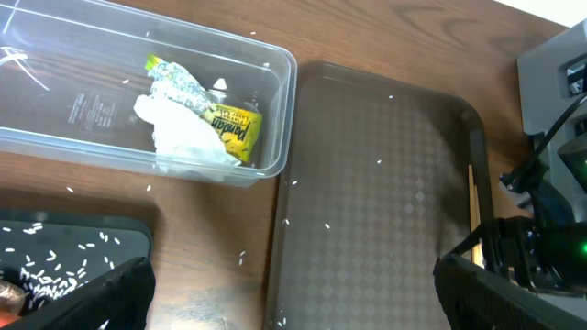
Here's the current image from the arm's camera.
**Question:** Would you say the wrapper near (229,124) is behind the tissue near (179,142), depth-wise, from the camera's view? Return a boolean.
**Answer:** true

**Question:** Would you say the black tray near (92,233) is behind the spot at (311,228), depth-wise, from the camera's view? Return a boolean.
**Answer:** false

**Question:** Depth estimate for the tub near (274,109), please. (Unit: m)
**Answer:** around 0.317 m

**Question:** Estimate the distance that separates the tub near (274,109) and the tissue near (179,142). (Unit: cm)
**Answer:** around 10.3 cm

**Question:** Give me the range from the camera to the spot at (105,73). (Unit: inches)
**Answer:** around 13.2 in

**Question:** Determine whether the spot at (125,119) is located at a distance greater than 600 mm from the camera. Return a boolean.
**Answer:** false

